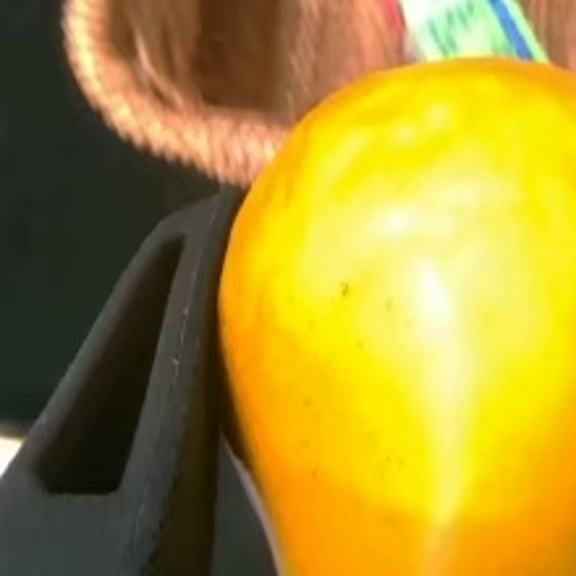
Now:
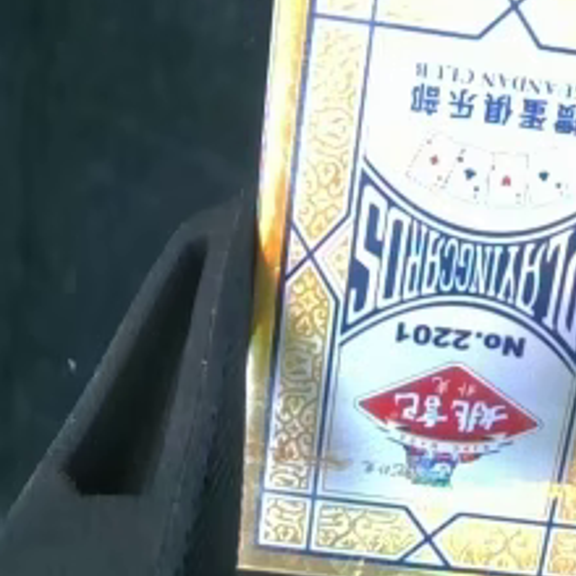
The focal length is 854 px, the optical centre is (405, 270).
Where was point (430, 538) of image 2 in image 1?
out of view
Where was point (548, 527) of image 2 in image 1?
out of view
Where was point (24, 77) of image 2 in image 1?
out of view
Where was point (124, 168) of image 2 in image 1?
out of view
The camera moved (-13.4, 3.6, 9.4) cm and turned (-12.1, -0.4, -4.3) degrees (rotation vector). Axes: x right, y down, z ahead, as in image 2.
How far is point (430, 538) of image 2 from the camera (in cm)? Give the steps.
In image 1: out of view, so can't triangulate
Depth ≈ 13.7 cm
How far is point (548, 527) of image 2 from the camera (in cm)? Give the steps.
In image 1: out of view, so can't triangulate
Depth ≈ 13.7 cm
